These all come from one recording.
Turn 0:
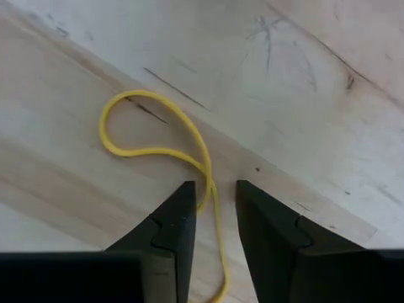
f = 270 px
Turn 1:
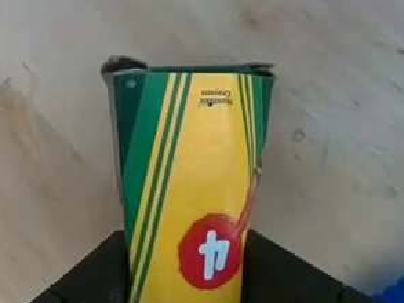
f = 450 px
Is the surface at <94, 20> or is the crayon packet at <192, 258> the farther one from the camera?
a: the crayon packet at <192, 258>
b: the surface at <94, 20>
b: the surface at <94, 20>
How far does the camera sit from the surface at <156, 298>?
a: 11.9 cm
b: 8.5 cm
b: 8.5 cm
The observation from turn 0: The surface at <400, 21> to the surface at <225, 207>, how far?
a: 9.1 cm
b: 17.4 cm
a: 9.1 cm
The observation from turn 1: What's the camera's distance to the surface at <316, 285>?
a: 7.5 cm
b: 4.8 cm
a: 7.5 cm
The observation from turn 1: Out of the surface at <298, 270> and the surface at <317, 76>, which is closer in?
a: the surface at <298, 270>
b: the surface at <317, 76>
a: the surface at <298, 270>
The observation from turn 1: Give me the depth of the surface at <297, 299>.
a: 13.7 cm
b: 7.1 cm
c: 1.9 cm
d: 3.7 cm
b: 7.1 cm
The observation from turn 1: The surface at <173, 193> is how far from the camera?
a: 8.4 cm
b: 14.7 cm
a: 8.4 cm
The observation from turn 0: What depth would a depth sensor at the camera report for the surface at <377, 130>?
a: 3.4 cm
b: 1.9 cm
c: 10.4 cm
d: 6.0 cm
c: 10.4 cm
